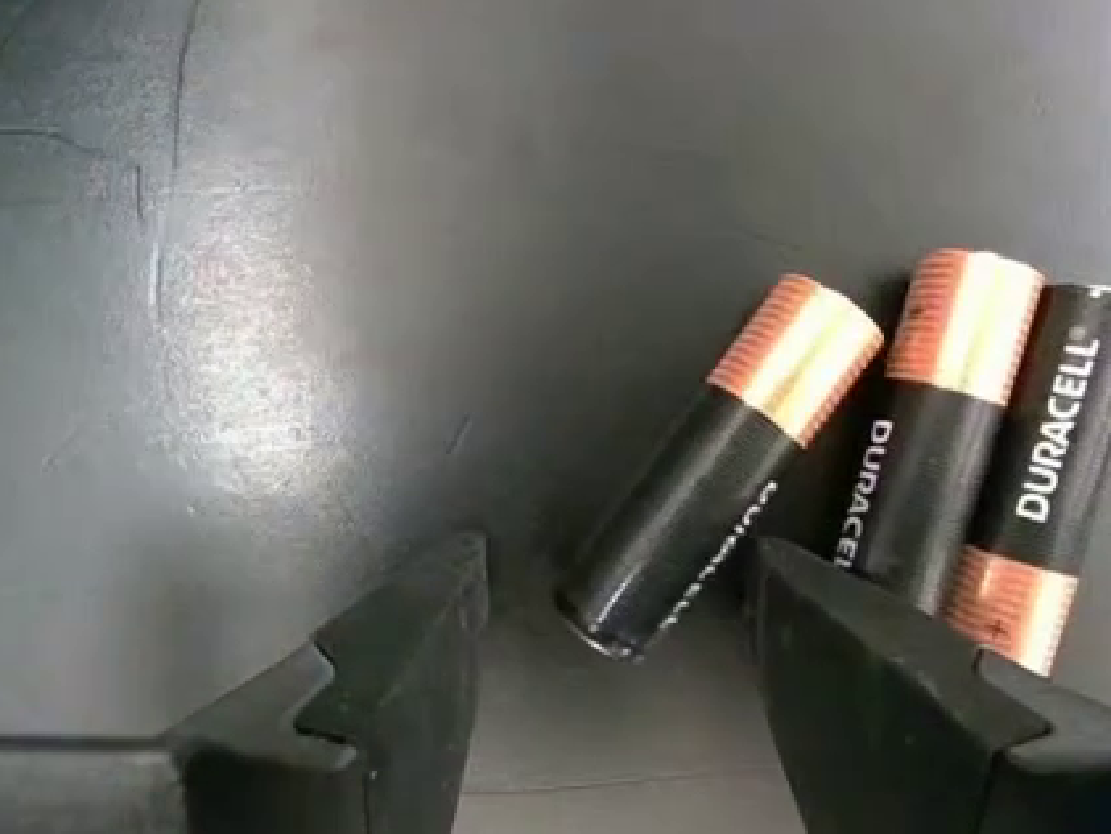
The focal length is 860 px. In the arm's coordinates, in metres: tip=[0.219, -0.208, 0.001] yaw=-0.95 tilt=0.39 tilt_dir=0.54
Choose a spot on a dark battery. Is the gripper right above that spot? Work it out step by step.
Dark battery: at (798, 357)
Going straight down, the gripper lands at: (611, 579)
Offset right in the picture ≈ 0.021 m
Offset up in the picture ≈ 0.028 m
Picture right, in the arm's axes = (cos(yaw), sin(yaw)) = (cos(-0.95), sin(-0.95)) = (0.582, -0.813)
Picture up, in the arm's axes = (-sin(yaw), cos(yaw)) = (0.813, 0.582)
Move = offset right × picture right + offset up × picture up = 0.021 × (0.582, -0.813) + 0.028 × (0.813, 0.582) = (0.035, -0.001) m
Goal = tip + move = (0.219, -0.208) + (0.035, -0.001) = (0.254, -0.209) m
Length of the move = √(0.035² + (-0.001)²) = 0.035 m
Lined up (within 0.02 m)? 0.035 ≥ 0.02, so no
